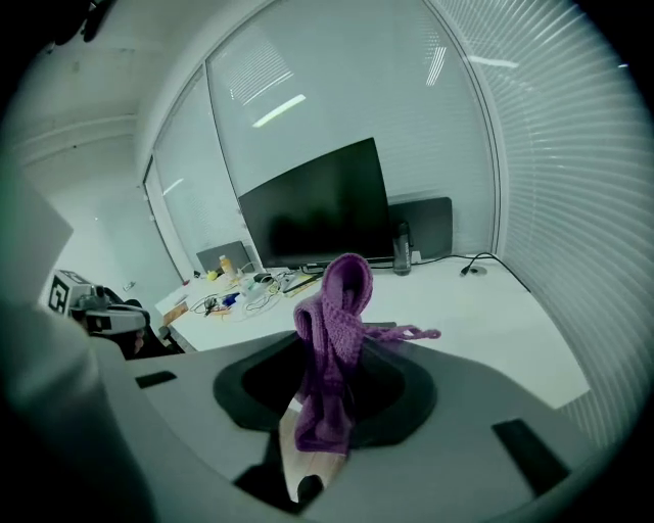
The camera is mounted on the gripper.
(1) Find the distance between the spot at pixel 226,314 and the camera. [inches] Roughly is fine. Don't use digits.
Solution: Twenty-five inches.
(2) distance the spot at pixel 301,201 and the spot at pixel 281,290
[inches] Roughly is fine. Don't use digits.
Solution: Sixteen inches.
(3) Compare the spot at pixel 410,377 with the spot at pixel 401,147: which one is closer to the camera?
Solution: The spot at pixel 410,377.
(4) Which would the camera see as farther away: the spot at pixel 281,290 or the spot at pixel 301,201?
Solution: The spot at pixel 281,290.
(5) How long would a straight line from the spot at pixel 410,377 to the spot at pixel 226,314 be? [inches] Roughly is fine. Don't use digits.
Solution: Thirty-two inches.
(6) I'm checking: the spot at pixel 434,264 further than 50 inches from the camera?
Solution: No.
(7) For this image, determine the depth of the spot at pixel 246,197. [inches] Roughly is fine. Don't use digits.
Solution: Twenty-four inches.
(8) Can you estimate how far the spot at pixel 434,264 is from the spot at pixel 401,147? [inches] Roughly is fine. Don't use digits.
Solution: Eighteen inches.
